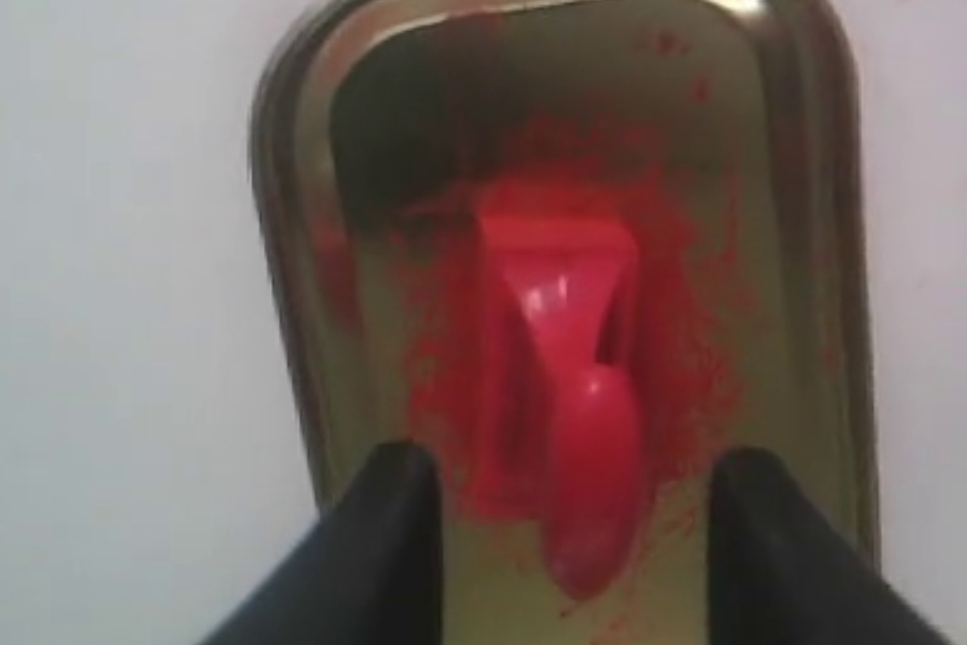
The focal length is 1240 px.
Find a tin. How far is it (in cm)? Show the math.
Pixel: (683, 59)
Opposite edges: (295, 388), (867, 336)
Size in pixels = √((867 − 295)² + (388 − 336)²) = 574 px
True size ≈ 9.0 cm
Distance = focal length × true size ÷ size in pixels = 1240 × 9.0 ÷ 574 = 19.4 cm
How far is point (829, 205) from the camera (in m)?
0.191
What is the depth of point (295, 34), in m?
0.177
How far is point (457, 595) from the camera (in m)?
0.203
